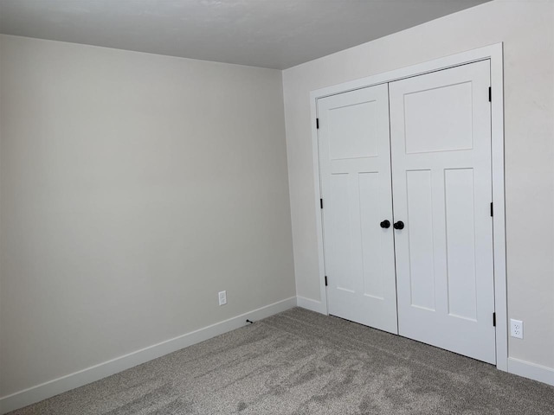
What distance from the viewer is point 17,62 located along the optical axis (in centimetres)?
265

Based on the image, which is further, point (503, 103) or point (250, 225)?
point (250, 225)

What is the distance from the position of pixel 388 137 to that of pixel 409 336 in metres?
1.60

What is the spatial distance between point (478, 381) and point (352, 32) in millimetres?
2524

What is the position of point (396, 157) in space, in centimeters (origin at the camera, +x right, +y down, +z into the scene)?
(93, -39, 328)

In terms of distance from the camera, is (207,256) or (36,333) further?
(207,256)

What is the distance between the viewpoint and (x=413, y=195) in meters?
3.20

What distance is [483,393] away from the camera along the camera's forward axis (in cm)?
252

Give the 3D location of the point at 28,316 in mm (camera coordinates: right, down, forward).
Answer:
(-1620, 707, 2723)

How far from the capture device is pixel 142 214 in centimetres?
322

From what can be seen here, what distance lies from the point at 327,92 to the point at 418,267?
1.69 meters

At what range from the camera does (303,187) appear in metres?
4.09

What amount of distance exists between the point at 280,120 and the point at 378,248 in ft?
5.20

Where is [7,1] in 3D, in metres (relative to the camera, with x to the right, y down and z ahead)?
(-1.39, -1.07, 2.16)

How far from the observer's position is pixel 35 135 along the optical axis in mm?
2727

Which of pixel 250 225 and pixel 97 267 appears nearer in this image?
pixel 97 267

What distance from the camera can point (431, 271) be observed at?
3.15 m

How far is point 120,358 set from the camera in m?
3.13

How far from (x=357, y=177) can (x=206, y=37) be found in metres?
1.65

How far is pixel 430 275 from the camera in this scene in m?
3.16

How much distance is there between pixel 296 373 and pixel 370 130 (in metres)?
1.98
